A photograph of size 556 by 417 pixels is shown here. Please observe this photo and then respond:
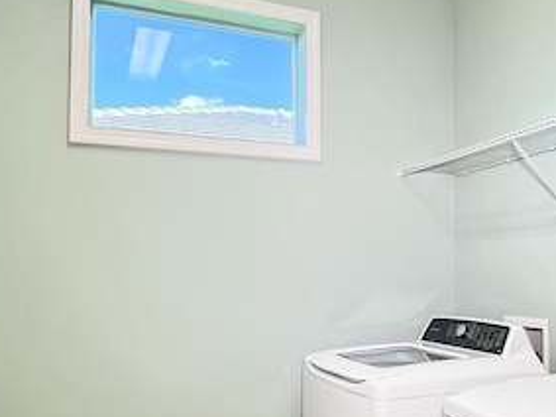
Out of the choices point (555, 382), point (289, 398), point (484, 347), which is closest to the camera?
point (555, 382)

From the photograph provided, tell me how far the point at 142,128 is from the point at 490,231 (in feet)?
4.98

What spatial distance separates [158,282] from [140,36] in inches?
40.1

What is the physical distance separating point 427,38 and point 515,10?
0.48 m

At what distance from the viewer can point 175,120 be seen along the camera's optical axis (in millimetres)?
2295

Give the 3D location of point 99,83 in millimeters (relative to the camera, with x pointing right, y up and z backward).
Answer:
(-668, 459, -2265)

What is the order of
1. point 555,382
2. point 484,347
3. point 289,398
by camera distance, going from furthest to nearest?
point 289,398
point 484,347
point 555,382

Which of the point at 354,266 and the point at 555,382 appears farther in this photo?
the point at 354,266

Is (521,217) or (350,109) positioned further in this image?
(350,109)

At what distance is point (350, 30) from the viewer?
2516mm

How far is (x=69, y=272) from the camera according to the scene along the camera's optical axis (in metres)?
2.04

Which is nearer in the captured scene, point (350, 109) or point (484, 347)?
point (484, 347)

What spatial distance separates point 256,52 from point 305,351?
4.42 feet

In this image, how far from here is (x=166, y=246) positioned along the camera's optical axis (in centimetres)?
214

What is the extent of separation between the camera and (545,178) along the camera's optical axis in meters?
1.98

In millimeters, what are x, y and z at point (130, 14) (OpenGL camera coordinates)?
(-564, 752, -2371)

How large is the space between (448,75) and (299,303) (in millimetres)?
1371

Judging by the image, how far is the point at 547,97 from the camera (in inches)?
79.0

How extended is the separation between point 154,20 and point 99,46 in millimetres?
259

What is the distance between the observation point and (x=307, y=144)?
236cm

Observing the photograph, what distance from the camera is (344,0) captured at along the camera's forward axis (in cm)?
253

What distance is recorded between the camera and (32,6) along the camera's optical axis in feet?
7.07

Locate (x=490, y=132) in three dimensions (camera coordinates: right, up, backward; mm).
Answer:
(962, 330, -2321)
